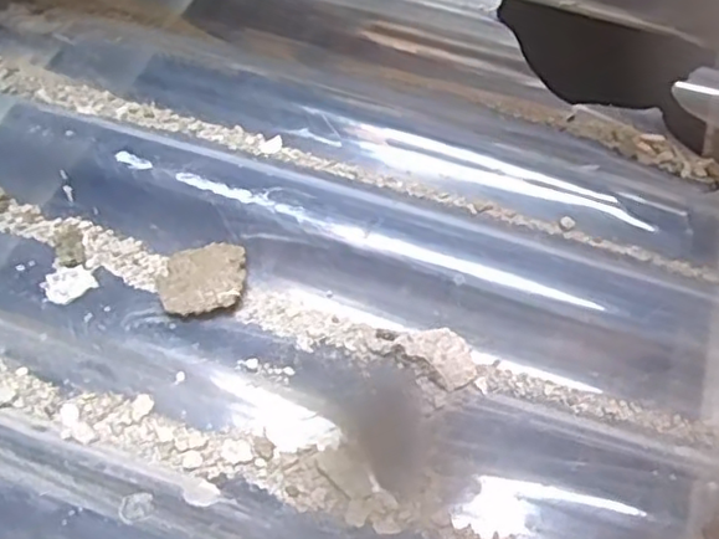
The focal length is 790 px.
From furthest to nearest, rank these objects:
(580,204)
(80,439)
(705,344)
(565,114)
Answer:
(565,114) → (580,204) → (705,344) → (80,439)

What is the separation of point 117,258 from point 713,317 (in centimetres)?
25.1

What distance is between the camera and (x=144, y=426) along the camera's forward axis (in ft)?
0.969

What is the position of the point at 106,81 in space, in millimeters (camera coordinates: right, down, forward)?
(-127, -94, 395)

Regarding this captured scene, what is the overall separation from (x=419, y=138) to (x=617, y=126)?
0.107 meters

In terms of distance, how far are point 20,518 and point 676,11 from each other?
522 mm

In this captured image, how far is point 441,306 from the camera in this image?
1.072 feet

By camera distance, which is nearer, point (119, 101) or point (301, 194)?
point (301, 194)

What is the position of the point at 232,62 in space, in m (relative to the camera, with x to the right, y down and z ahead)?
(-0.064, -0.104, 0.398)

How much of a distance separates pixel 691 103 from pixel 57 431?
1.110 feet

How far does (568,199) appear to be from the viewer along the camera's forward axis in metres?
0.366

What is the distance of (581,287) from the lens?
329 millimetres

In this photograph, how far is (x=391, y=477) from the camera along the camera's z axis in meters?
0.292

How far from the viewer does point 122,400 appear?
301 millimetres

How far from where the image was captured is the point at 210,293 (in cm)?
31.7

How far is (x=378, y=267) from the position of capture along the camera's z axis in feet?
1.092

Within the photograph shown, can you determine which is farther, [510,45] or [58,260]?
[510,45]

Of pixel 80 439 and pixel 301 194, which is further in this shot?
pixel 301 194

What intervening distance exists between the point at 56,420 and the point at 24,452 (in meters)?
0.021

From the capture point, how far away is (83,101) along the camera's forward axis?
0.388m

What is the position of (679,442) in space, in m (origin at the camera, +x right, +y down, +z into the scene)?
(0.122, 0.066, 0.305)

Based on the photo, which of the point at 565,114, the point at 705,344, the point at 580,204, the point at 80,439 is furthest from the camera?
the point at 565,114
